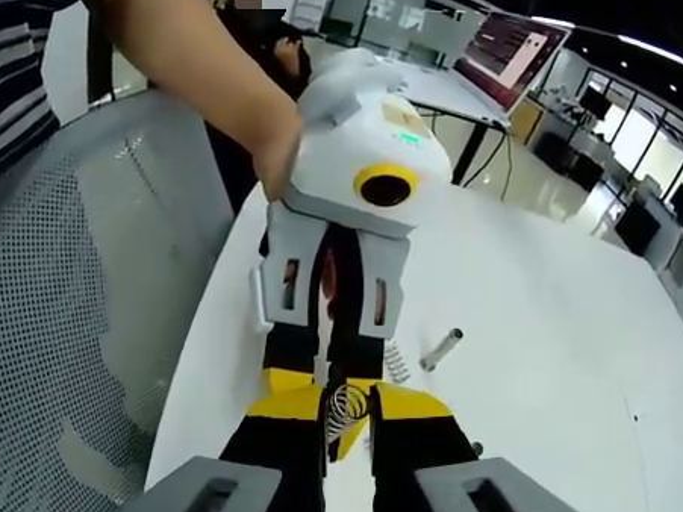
### What is the distance between the camera and point (382, 347)? Roughly is fine.
6 inches

### Could you estimate how far point (486, 73) is from the camera? Roughly is fine.
24 inches

### Looking at this photo, what's the depth of point (144, 46)? Roughly is fine.
7 inches

### What depth does the camera see point (364, 432) at? Roughly is fine.
9 inches

### Along the viewing direction, how far away is point (355, 361)? Roughly is fine.
6 inches

### Tell me whether point (505, 382) is closer to the camera than point (376, 214). True or false?
false

### I need the actual distance from point (355, 361) to point (144, 46), not the on-screen one. Roughly is fine.
10 inches

